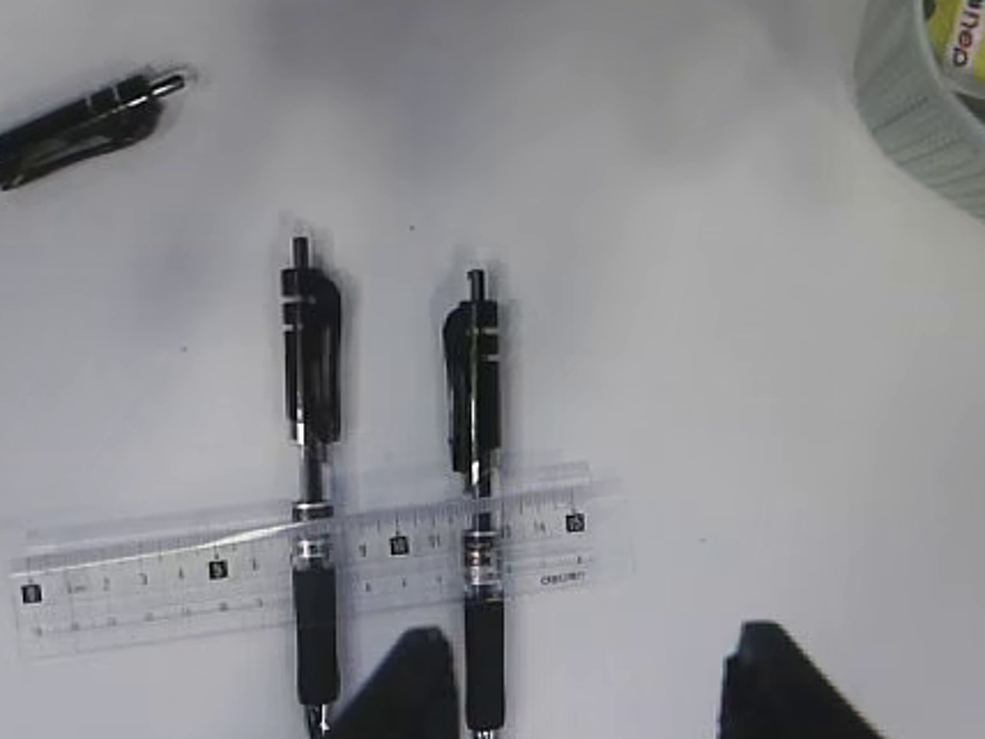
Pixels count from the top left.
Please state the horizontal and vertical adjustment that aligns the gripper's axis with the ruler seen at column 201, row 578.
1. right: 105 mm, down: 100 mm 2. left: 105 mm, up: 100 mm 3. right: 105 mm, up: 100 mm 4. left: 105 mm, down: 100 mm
4

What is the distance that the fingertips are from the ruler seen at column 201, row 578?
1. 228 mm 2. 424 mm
1

